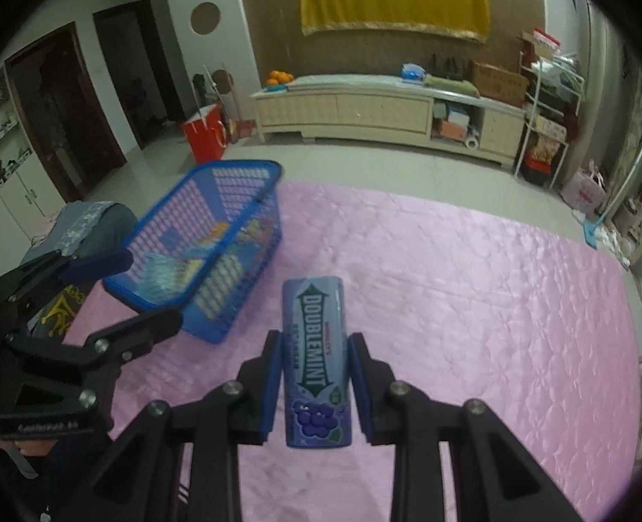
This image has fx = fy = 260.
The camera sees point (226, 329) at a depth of 31 cm.
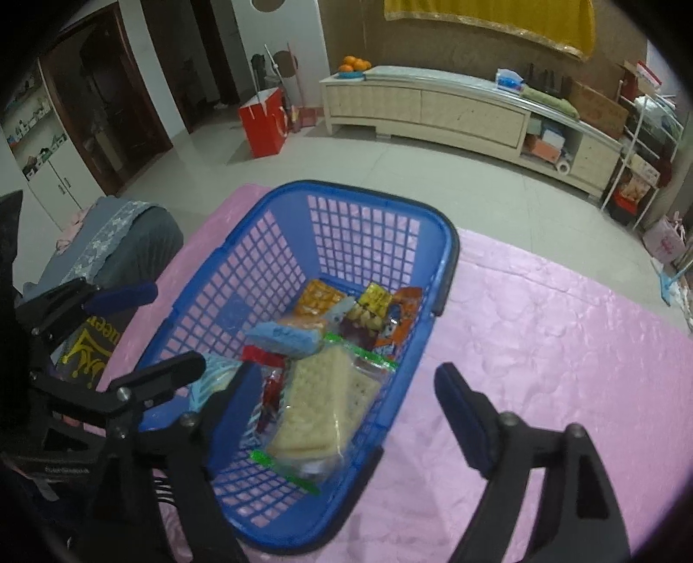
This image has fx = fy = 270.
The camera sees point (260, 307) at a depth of 26 cm.
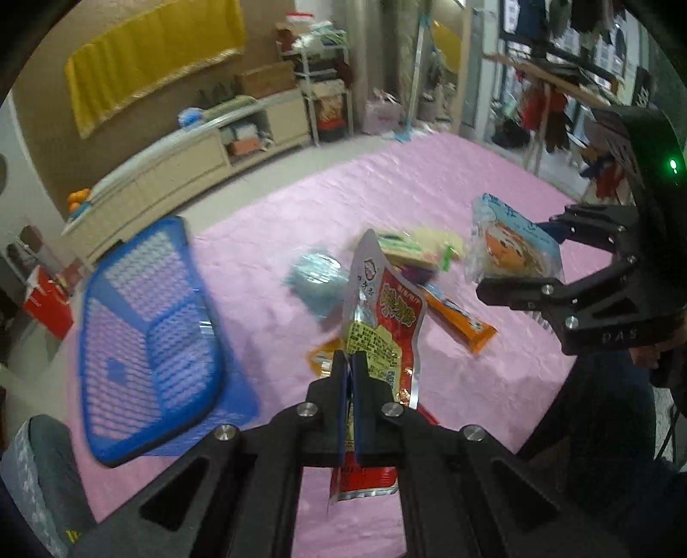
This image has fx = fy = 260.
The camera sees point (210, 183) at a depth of 131 cm.
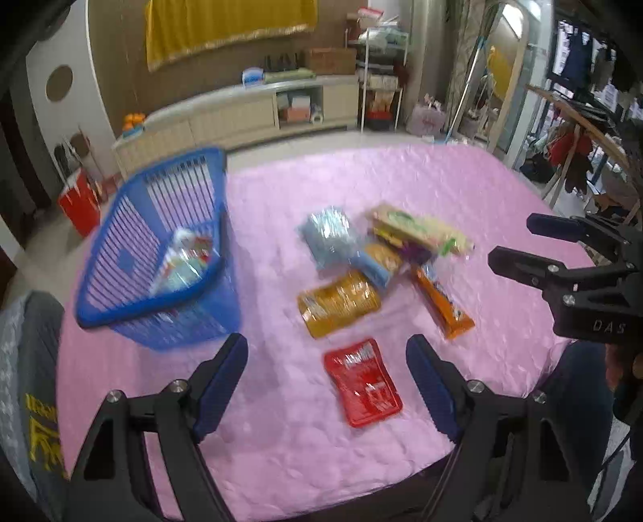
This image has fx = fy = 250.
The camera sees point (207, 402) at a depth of 7 cm.
